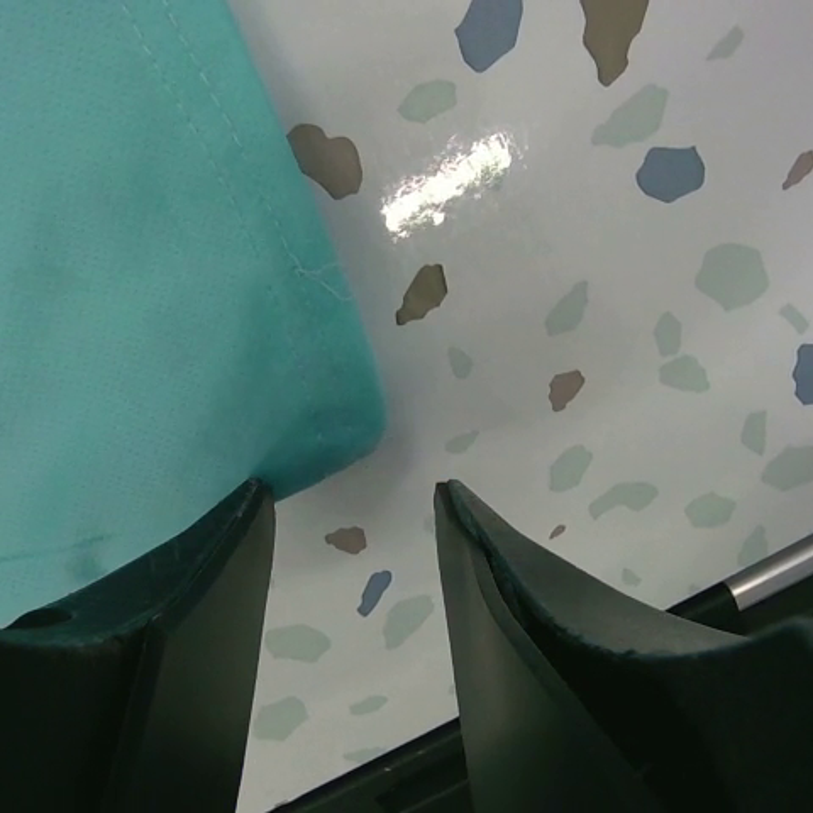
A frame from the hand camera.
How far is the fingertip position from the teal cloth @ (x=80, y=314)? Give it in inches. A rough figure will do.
3 in.
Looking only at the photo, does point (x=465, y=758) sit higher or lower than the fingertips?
Lower.
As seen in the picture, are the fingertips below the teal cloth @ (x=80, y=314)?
Yes.
